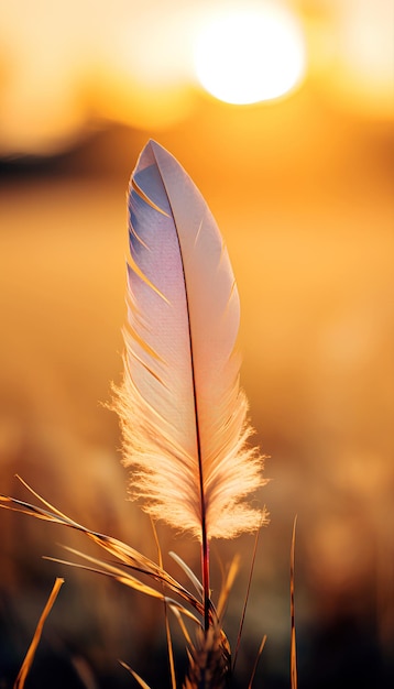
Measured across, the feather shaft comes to 0.033 m.
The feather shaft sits 0.255 m from the camera.
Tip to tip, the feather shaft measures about 0.135 m.
